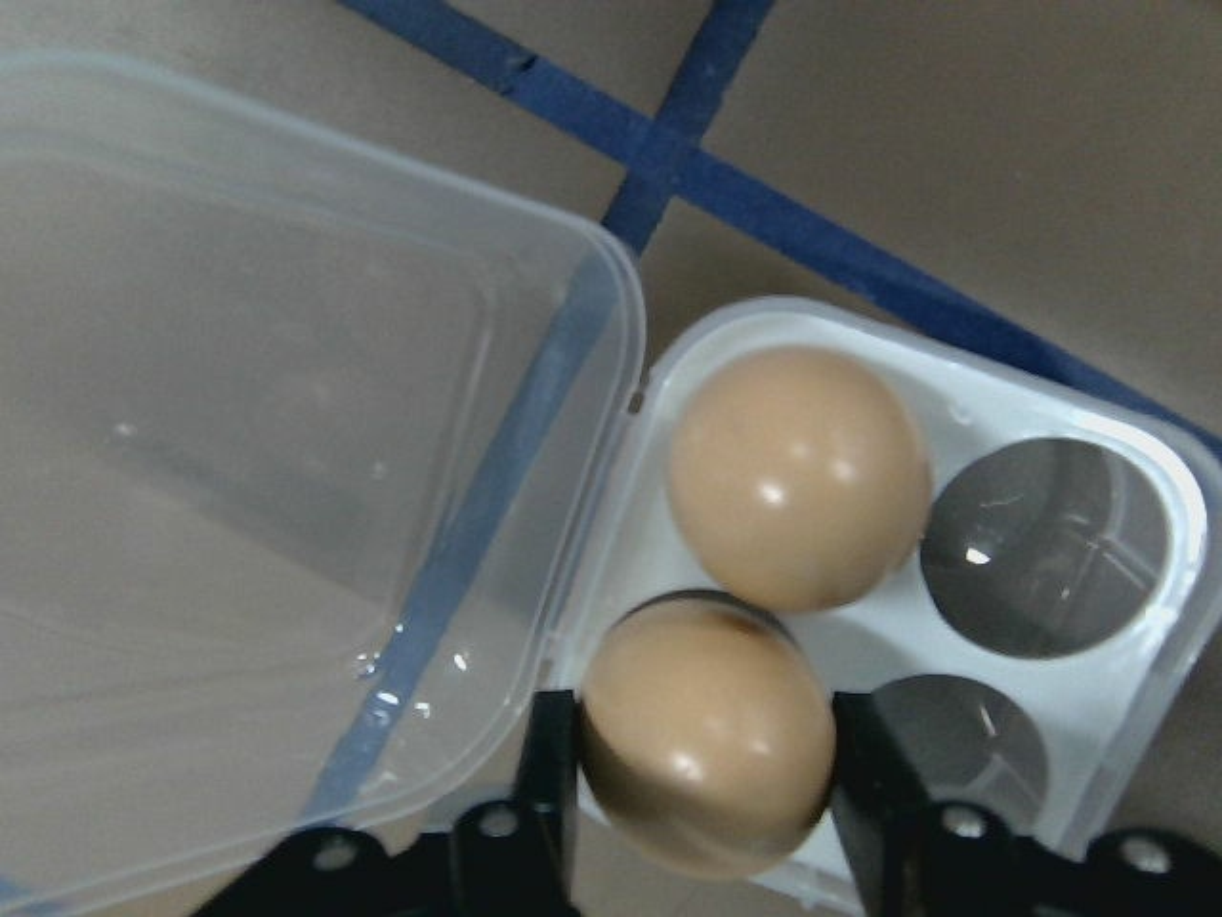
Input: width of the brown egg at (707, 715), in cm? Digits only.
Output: 4.0
